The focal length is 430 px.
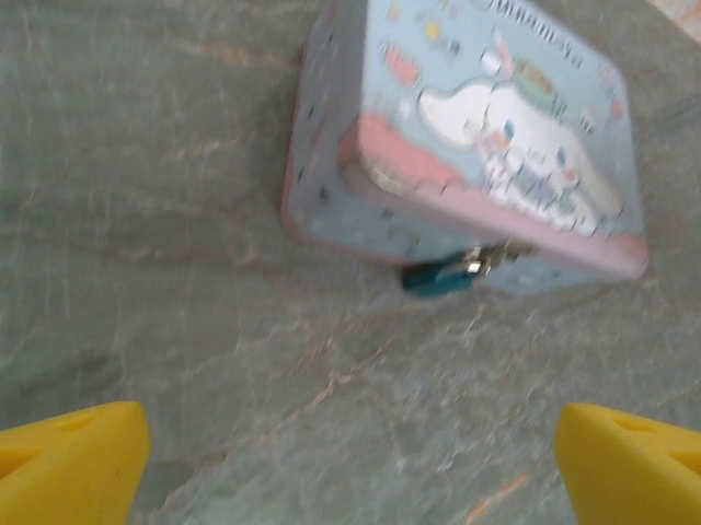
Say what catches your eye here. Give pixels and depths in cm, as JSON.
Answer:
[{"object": "pale-blue cartoon tin", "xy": [471, 143], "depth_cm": 16.5}, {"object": "tiny teal padlock", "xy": [438, 277], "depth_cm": 21.2}]

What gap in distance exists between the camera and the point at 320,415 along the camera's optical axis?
18.9 centimetres

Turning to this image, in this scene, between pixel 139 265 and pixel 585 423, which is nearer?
pixel 585 423

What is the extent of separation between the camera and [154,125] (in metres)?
0.182

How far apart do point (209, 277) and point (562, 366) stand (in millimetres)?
230

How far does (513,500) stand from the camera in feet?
0.764

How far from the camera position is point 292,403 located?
0.184 meters

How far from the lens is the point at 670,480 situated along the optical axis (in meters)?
0.062

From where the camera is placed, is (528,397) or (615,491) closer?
(615,491)

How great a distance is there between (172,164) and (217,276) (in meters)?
0.051

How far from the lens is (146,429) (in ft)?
0.312

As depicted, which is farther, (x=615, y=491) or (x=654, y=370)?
(x=654, y=370)

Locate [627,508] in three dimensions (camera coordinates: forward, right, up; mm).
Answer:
(71, 47, -41)

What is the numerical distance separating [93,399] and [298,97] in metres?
0.161

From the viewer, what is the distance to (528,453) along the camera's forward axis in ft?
0.809

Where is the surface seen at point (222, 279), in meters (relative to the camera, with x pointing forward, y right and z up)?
(0.181, -0.051, -0.007)

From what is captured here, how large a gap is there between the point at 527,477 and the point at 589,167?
172 millimetres

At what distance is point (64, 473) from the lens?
6.8 centimetres
